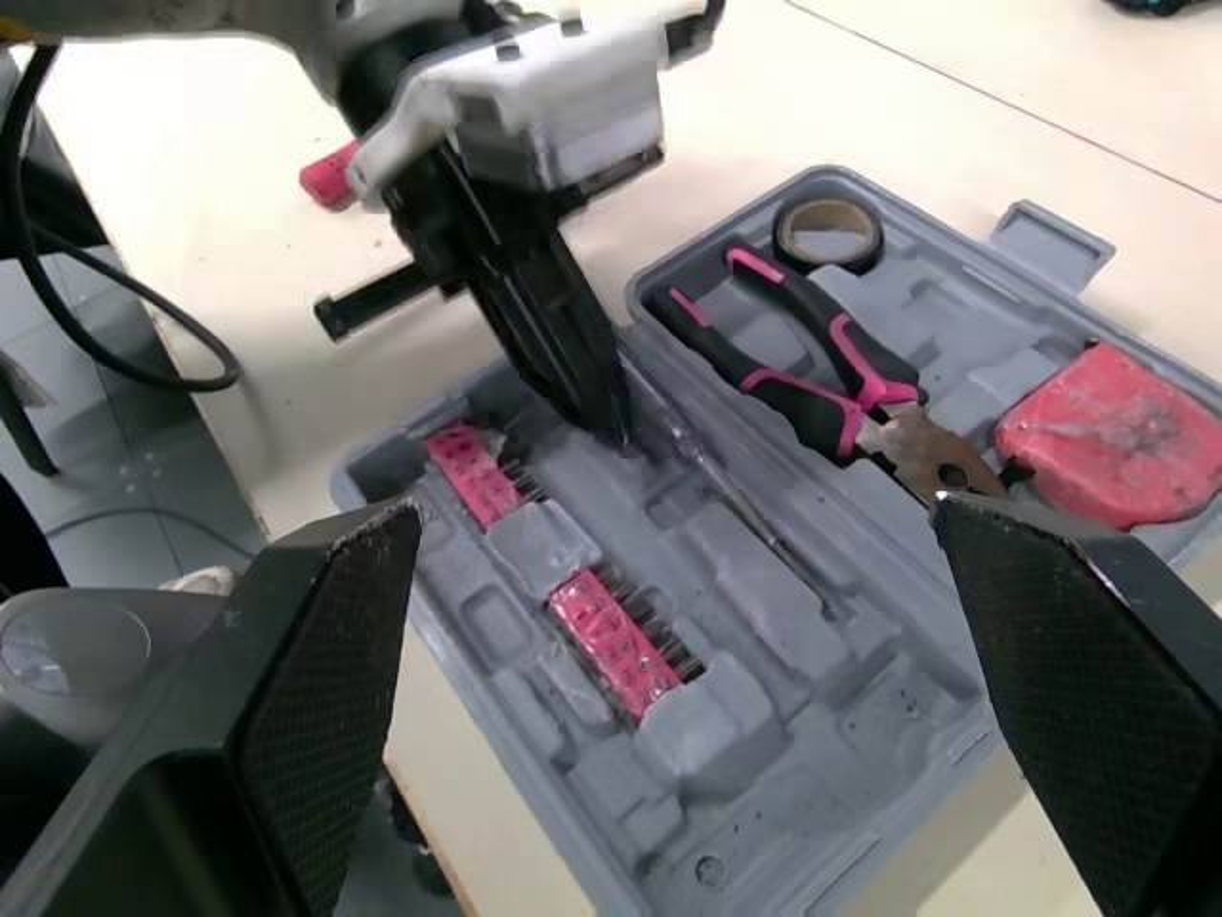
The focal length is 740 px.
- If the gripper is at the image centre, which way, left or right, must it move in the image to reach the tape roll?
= right
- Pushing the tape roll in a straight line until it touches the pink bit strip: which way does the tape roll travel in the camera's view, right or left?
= left
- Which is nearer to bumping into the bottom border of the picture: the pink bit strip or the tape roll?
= the pink bit strip
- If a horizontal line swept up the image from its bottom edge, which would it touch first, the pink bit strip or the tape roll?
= the pink bit strip
